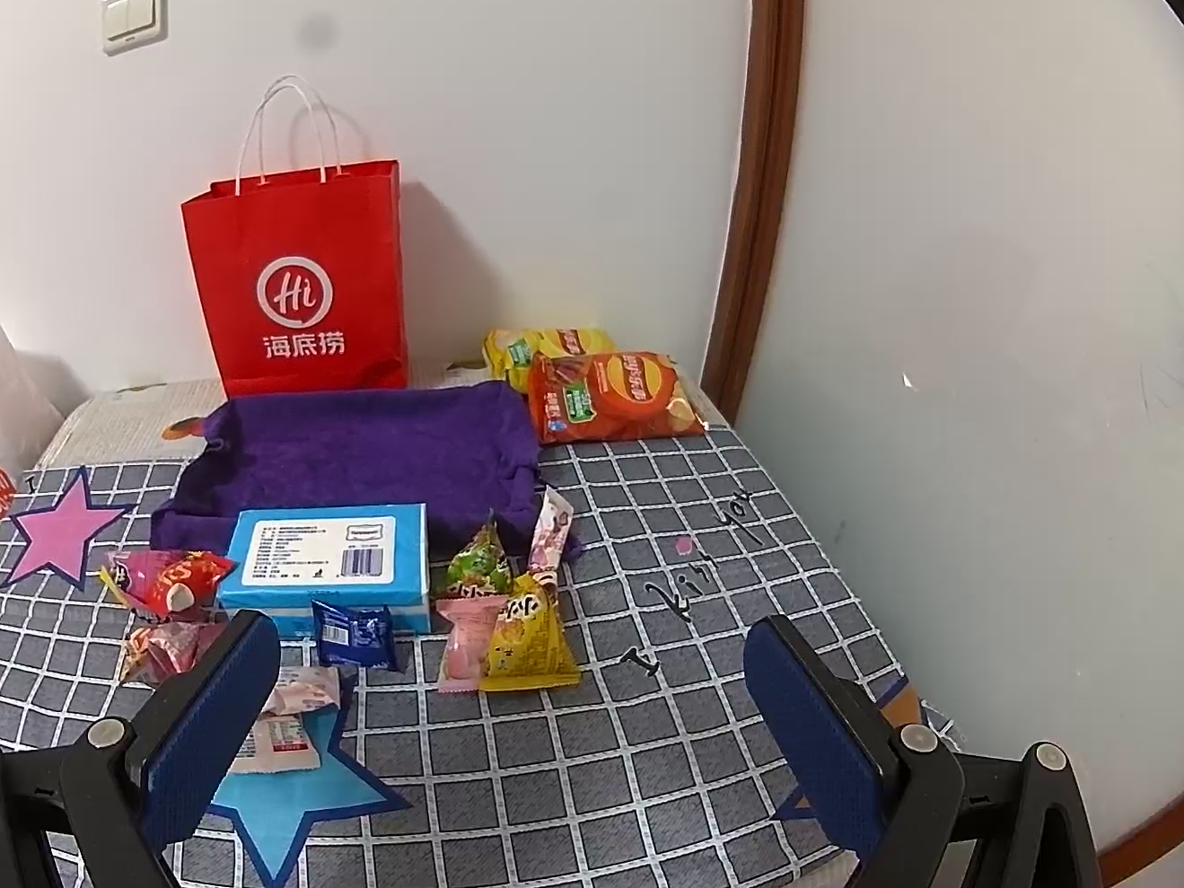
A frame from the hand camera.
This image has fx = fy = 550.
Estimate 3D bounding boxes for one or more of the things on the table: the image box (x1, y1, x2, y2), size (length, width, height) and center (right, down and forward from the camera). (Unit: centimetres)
- red candy bag: [99, 550, 233, 622], [10.5, 6.4, 6.6], [-31.3, 11.3, 31.7] cm
- dark blue snack packet: [312, 601, 400, 672], [6.0, 2.6, 3.8], [-16.0, 13.7, 34.0] cm

